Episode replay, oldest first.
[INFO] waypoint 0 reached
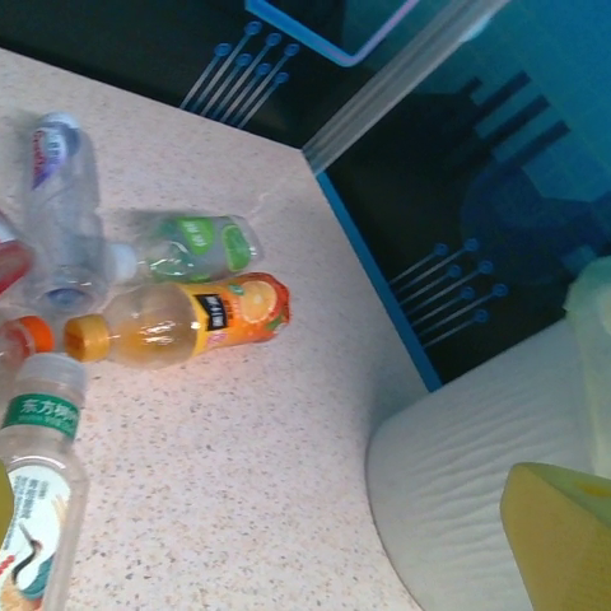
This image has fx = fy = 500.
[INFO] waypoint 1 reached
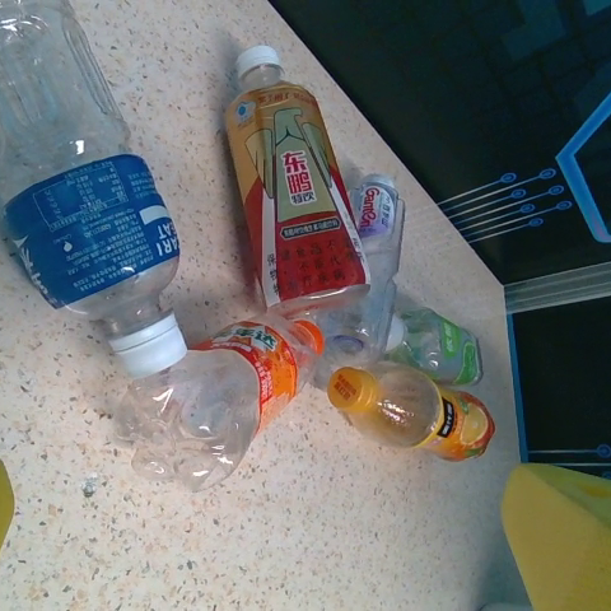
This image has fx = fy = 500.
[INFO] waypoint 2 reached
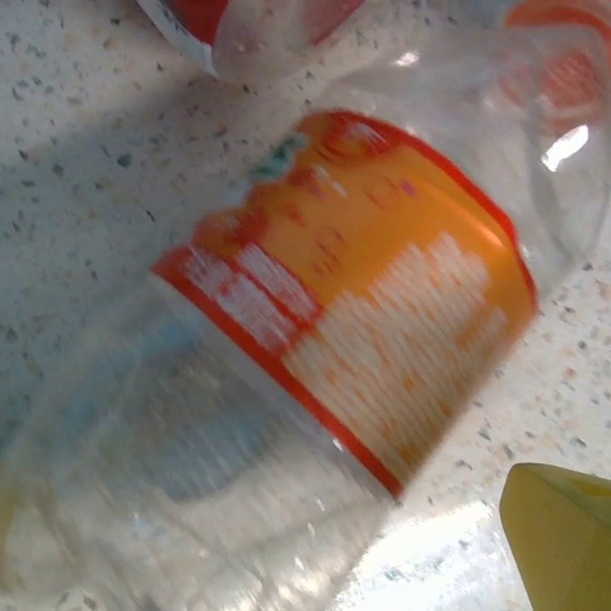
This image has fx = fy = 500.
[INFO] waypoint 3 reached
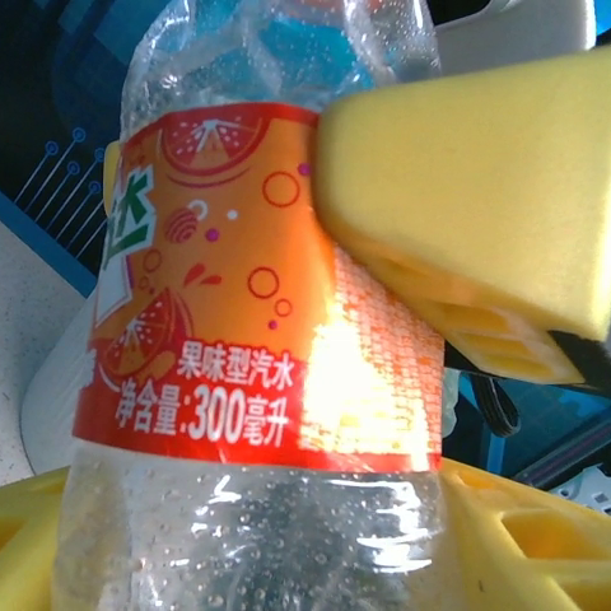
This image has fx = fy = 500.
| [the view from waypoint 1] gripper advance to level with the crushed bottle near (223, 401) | 106 mm |
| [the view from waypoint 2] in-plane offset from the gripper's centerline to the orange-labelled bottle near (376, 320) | Right 17 mm, up 39 mm |
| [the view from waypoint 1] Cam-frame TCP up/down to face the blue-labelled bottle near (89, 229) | Up |
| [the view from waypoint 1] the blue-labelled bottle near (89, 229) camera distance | 186 mm |
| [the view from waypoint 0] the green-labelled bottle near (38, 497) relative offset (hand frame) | Left 102 mm, down 114 mm, forward 96 mm |
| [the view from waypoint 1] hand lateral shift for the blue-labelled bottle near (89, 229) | Left 63 mm |
